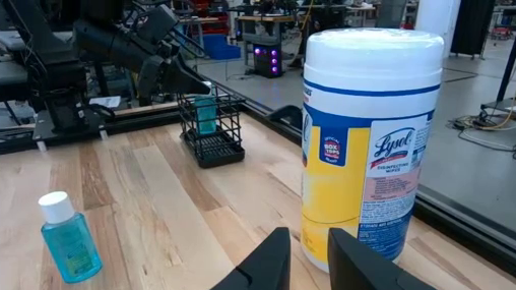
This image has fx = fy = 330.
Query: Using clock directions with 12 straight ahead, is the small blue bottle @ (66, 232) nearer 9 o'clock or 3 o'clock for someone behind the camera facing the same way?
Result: 9 o'clock.
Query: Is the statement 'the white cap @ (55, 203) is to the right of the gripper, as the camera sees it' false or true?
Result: False.
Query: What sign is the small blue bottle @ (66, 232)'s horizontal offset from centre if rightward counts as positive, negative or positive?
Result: Negative.
